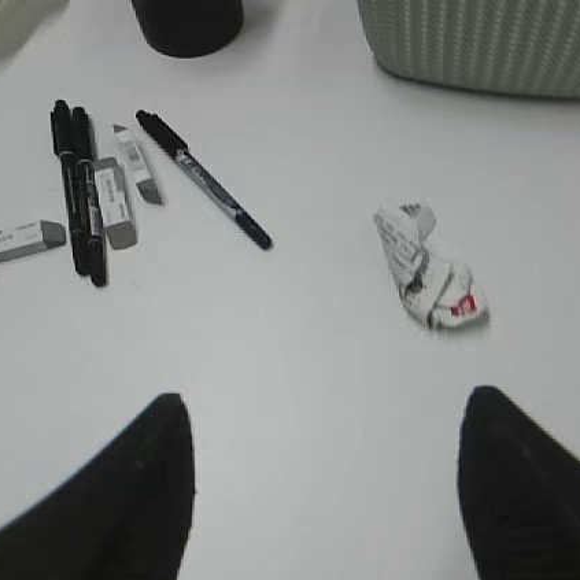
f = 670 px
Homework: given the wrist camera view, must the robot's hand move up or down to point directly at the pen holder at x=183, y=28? Up
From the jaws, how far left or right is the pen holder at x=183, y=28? Left by 9.2 centimetres
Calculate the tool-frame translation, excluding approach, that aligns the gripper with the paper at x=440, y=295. Right by 6.6 centimetres; down by 7.7 centimetres
